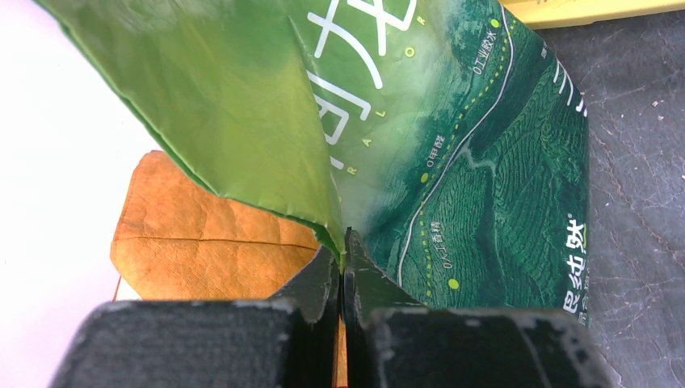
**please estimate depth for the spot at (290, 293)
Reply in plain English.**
Roughly 8.4 cm.

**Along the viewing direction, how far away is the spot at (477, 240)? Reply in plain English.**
About 17.6 cm.

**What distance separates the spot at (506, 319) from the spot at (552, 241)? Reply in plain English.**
Best guess: 17.8 cm.

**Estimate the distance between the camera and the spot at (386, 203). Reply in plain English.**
Close to 16.0 cm.

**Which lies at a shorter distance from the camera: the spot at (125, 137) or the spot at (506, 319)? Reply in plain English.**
That would be the spot at (506, 319).

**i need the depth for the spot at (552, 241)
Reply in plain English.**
Roughly 18.4 cm from the viewpoint.

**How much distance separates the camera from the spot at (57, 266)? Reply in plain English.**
The camera is 41.2 cm from the spot at (57, 266).

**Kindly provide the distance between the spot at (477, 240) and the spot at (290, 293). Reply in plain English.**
12.1 cm or so.

